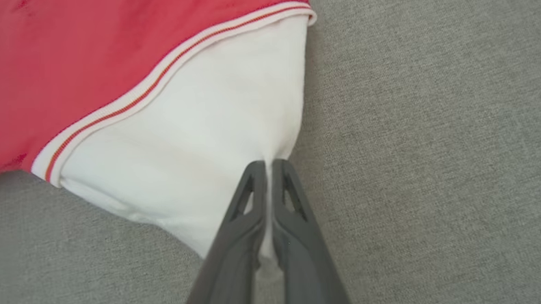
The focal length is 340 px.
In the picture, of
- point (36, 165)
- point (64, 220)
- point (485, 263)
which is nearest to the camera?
point (485, 263)

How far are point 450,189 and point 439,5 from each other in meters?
0.10

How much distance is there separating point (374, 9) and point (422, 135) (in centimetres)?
7.8

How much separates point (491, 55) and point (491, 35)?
12 mm

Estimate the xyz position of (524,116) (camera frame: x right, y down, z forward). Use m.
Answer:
(0.114, -0.016, 0.145)

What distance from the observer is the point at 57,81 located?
0.669ft

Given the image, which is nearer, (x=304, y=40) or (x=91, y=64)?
(x=304, y=40)

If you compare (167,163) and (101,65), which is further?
(101,65)

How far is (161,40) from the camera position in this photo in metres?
0.19

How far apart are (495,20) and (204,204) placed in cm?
16.8

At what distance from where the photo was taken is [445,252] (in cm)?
13.6

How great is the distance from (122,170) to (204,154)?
0.130 feet

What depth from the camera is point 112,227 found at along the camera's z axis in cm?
17.8

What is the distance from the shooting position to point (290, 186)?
9.7cm

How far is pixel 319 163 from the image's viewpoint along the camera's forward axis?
0.16m

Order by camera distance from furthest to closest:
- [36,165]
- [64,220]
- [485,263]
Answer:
[64,220] → [36,165] → [485,263]

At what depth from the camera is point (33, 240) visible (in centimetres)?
18.7

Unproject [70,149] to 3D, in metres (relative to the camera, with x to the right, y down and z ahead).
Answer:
(-0.095, -0.001, 0.160)

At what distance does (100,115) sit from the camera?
169 millimetres

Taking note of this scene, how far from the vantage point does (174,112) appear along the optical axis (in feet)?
0.53

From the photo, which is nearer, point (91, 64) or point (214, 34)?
point (214, 34)

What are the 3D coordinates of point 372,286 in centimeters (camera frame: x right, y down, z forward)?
(4.3, 5.8, 14.0)
